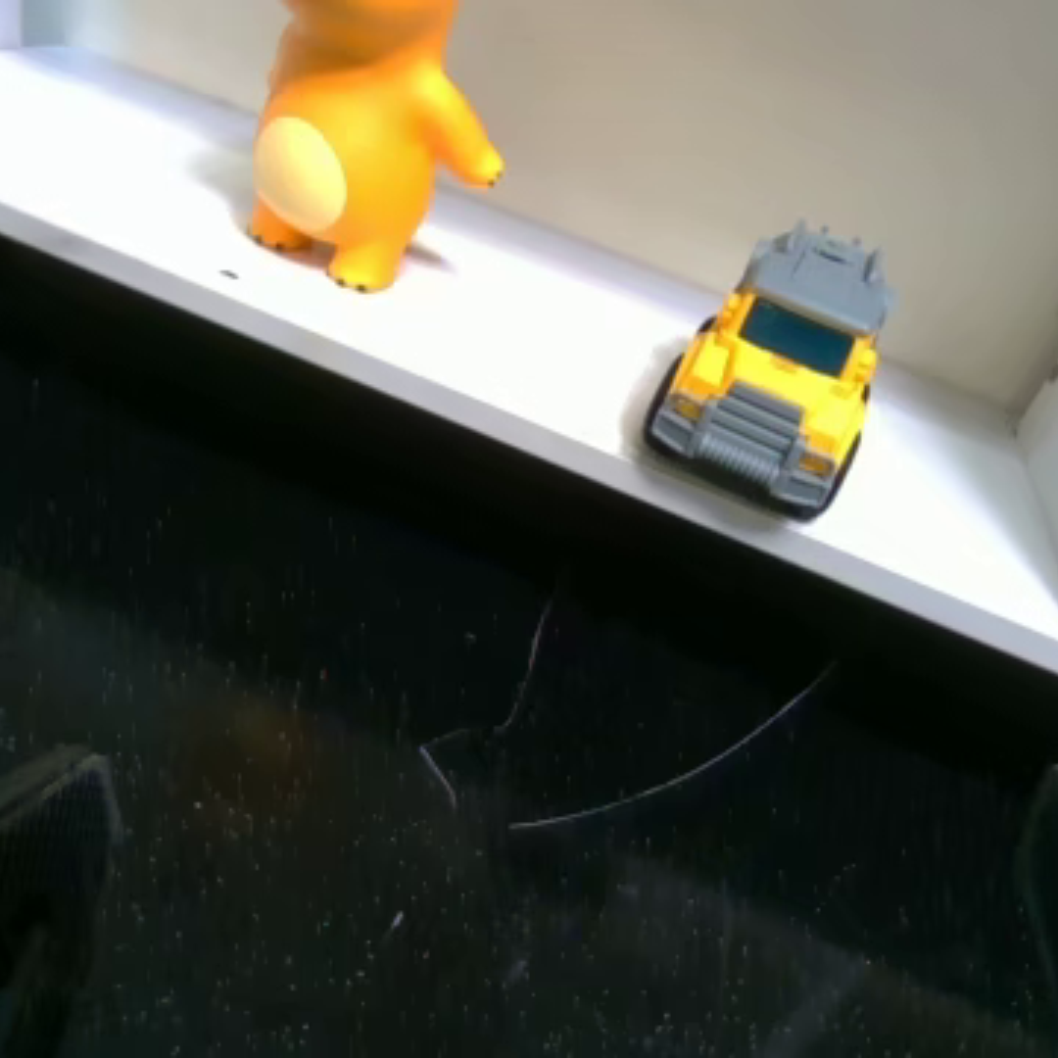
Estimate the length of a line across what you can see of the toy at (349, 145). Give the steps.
Actual size ≈ 8.2 cm
Opposite edges: (257, 145), (492, 145)
Size in the image = 492 − 257 = 235 px
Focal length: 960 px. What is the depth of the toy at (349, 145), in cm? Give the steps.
Depth = focal length × actual size ÷ size in the image = 960 × 8.2 ÷ 235 = 33.5 cm
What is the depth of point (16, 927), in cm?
8.4
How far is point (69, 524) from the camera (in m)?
0.348
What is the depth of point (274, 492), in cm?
40.1
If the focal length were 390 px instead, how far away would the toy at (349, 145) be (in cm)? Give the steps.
Depth = focal length × actual size ÷ size in the image = 390 × 8.2 ÷ 235 = 13.6 cm
